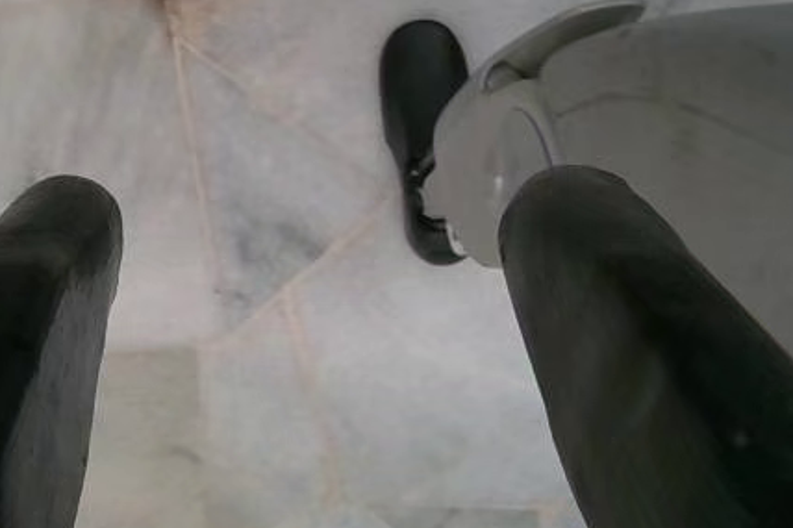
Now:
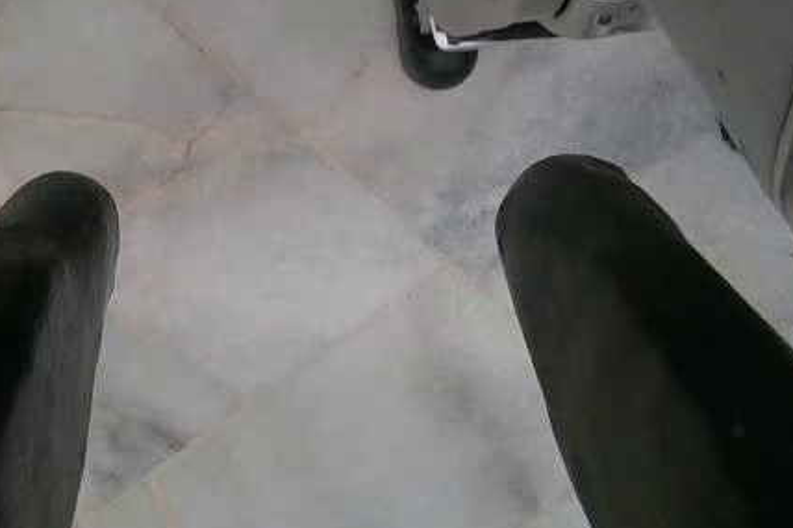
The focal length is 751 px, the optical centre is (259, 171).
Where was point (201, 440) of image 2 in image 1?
[341, 243]
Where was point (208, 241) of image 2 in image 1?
[351, 0]
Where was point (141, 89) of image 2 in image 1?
out of view
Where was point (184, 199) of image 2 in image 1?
out of view
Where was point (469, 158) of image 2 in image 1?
out of view
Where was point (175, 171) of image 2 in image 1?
out of view
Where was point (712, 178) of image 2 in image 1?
out of view
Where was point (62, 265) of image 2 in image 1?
on the gripper
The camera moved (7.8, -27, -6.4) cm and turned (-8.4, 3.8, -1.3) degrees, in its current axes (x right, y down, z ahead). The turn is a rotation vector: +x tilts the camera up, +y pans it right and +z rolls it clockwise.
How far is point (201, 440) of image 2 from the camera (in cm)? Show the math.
Match in image 1: (341, 243)
Lens distortion: small
With the camera's turn undone = (341, 243) rotated by (8.4, -3.8, 1.3) degrees = (290, 134)
Disparity in y = 134 - 440 = -306 px
Pixels from centre = 134 - 171 = -37 px
Depth = (focal length · move down - pixels from centre · move ahead) / disparity = (751 · (-27) - (-37) · (-6.4)) / (-306) = (-20277 - 236.8) / (-306) = -20513.8 / (-306) = 67.0 cm
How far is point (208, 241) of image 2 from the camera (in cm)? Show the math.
Match in image 1: (351, 0)
Lens distortion: small
With the camera's turn undone = (351, 0) rotated by (8.4, -3.8, 1.3) degrees = (309, -118)
Disparity in y = -118 - 241 = -359 px
Pixels from centre = -118 - 171 = -289 px
Depth = (focal length · move down - pixels from centre · move ahead) / disparity = (751 · (-27) - (-289) · (-6.4)) / (-359) = (-20277 - 1849.6) / (-359) = -22126.6 / (-359) = 61.6 cm
